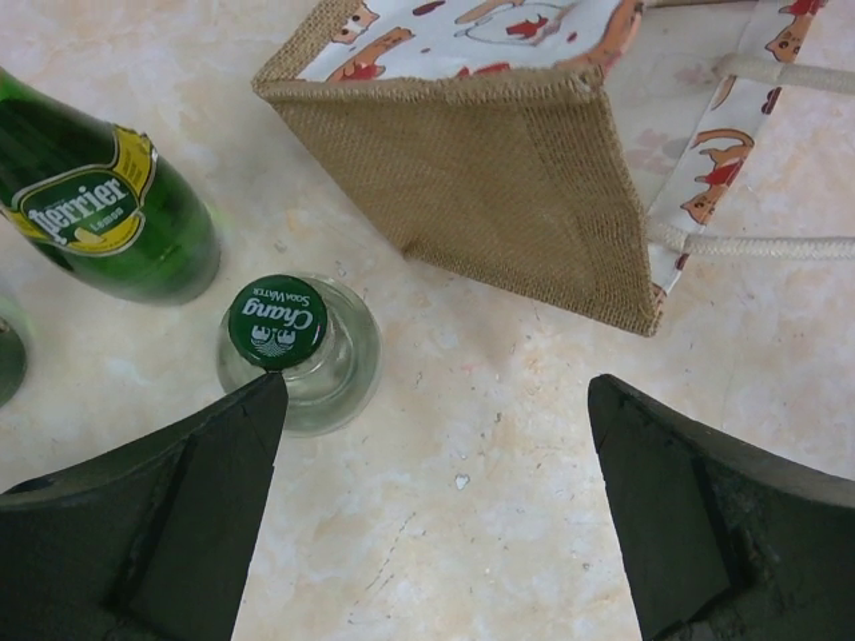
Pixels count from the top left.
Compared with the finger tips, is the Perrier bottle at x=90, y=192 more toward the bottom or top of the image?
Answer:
Top
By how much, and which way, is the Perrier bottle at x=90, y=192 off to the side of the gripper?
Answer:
Left: 12 cm
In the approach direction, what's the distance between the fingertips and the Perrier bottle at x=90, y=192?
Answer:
Approximately 7 cm
